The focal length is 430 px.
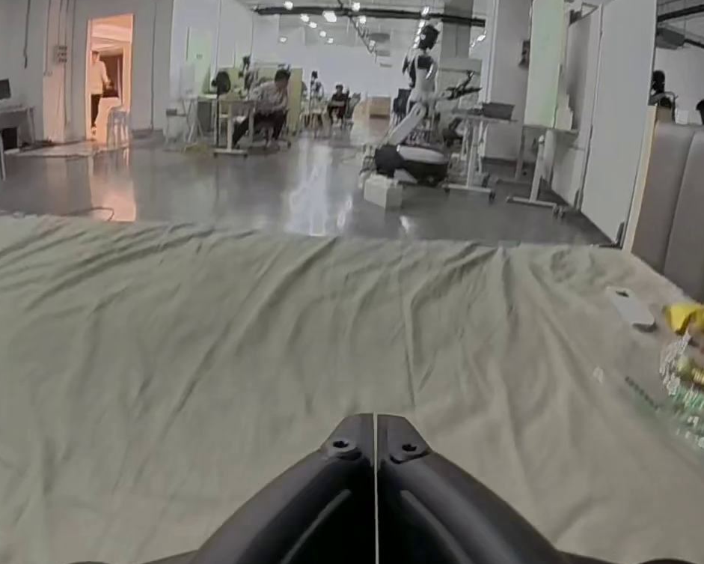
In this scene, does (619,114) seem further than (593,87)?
No

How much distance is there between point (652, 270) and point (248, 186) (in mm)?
3495

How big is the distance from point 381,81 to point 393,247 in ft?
21.344

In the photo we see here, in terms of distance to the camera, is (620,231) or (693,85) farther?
(693,85)

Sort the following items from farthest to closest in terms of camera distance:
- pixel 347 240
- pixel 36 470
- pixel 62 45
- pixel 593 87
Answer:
pixel 62 45
pixel 593 87
pixel 347 240
pixel 36 470

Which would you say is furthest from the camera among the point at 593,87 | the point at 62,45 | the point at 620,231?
the point at 62,45

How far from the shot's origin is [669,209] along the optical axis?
2.507 feet

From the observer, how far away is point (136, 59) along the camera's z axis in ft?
19.223

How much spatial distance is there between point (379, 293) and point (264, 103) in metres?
5.514

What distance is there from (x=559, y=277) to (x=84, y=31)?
8130mm

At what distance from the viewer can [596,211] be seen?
2802 mm

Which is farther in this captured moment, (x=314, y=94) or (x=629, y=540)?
(x=314, y=94)

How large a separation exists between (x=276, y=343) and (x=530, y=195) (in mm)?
3889

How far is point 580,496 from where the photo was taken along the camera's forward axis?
0.331 m

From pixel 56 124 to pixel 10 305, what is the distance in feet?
24.044

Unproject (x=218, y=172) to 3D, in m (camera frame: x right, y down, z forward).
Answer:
(-1.448, -1.144, 4.312)

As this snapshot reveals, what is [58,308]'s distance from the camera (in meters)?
0.587

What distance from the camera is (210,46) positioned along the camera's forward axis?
6558 millimetres

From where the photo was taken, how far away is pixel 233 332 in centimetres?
58.3

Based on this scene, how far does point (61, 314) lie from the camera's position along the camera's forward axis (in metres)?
0.572

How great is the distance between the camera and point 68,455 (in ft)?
1.117

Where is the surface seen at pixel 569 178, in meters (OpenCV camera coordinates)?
(1.953, -0.899, 3.400)

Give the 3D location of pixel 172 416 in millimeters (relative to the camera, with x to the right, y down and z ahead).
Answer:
(-191, 145, 417)
